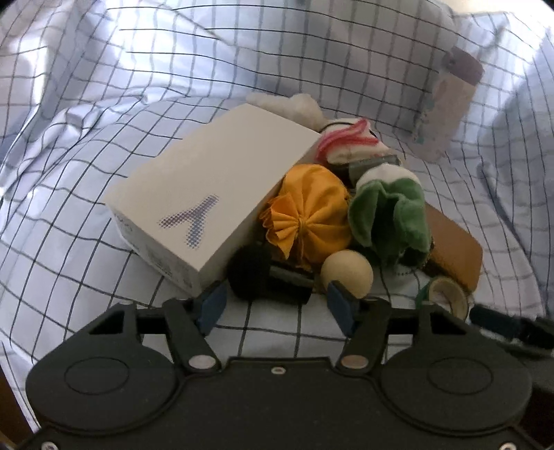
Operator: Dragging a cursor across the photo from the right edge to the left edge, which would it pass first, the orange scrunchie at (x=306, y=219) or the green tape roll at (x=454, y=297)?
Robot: the green tape roll
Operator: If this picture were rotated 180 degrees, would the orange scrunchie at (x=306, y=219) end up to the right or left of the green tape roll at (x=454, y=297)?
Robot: right
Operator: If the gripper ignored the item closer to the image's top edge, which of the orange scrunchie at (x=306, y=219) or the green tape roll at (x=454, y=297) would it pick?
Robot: the green tape roll
